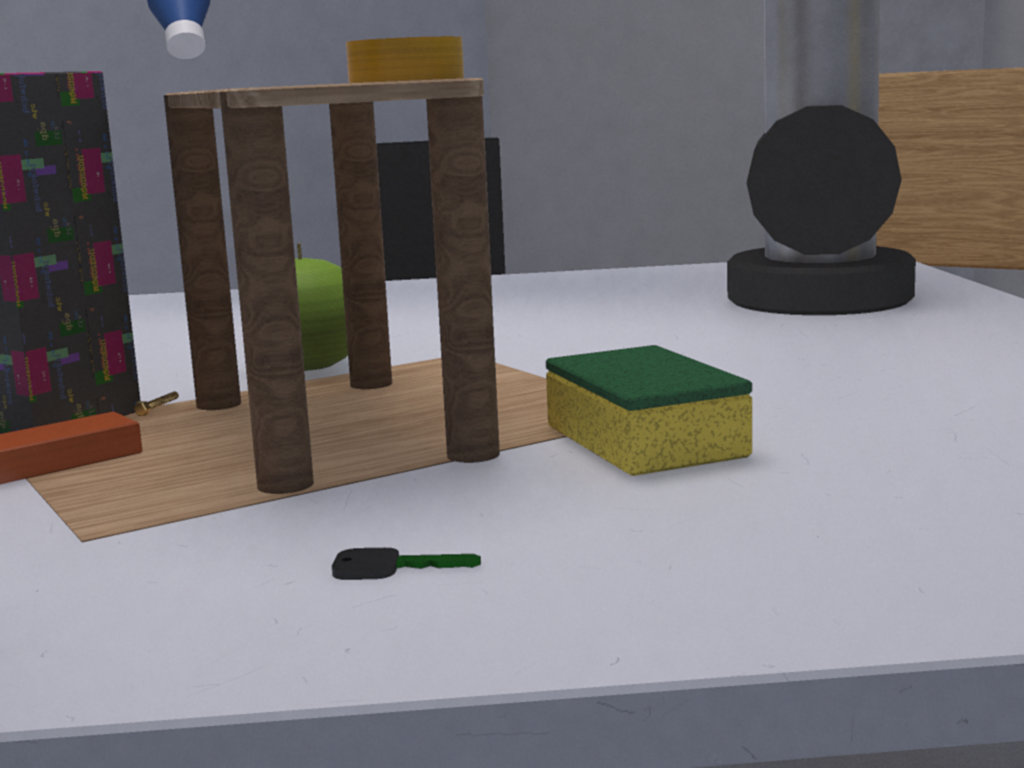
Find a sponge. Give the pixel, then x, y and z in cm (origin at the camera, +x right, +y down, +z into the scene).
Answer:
[650, 408], at (6.2, 1.1, 56.7)

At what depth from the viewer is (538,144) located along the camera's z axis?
4.647m

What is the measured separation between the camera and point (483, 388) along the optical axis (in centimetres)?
59.6

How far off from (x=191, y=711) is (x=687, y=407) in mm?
278

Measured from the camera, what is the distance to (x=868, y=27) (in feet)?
3.001

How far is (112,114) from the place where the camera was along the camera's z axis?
131.42 inches

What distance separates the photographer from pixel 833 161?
0.909m

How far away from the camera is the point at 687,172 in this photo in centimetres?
433.5

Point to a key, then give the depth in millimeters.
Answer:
(391, 562), 473 millimeters

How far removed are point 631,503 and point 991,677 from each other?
0.184 metres

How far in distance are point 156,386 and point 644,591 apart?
0.449 m

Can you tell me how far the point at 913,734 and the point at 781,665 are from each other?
4.6cm

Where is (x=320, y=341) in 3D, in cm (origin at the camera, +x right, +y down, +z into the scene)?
(-11.9, -2.6, 78.5)

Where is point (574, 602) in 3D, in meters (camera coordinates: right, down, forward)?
(0.022, 0.076, 0.438)

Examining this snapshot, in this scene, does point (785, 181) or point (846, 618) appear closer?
point (846, 618)

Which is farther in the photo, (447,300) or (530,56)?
(530,56)

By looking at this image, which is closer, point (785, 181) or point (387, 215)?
point (785, 181)

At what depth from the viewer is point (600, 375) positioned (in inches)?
23.89

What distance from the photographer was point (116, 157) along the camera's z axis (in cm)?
336.1
